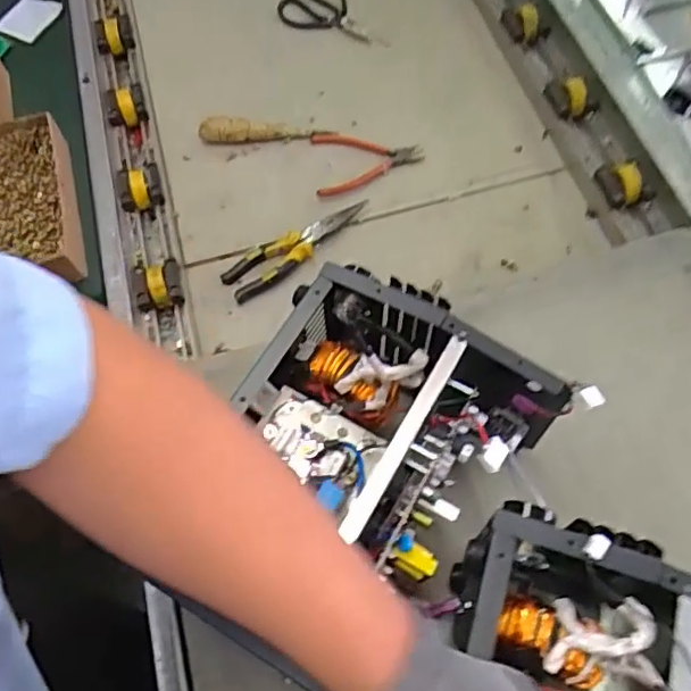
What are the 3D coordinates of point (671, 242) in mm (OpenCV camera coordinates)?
(346, -110, 697)

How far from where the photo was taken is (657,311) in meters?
0.657

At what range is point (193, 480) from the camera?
0.282 metres

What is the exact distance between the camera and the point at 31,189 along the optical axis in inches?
29.02

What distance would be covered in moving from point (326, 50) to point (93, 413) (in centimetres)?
92.4

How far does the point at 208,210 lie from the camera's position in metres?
0.828

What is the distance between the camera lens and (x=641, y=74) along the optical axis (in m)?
0.822

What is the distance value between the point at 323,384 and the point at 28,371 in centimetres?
30.1

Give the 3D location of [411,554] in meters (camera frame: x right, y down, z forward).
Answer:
(0.046, 0.144, 0.453)

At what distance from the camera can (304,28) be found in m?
1.002

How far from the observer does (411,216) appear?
827 mm

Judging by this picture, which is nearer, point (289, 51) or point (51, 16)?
point (51, 16)

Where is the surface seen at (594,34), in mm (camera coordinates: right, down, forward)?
(341, -425, 891)

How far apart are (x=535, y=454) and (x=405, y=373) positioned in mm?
192

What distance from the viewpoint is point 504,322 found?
67.2 cm

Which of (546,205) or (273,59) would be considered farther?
(273,59)

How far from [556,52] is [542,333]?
46.8cm

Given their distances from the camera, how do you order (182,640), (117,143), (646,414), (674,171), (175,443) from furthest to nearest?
(117,143) > (674,171) > (646,414) > (182,640) > (175,443)

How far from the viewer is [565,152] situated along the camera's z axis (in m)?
0.845

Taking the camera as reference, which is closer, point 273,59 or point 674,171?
point 674,171

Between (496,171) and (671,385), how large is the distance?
35.8 cm

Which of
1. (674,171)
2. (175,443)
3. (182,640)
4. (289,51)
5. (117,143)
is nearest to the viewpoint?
(175,443)

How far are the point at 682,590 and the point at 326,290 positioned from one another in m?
0.319
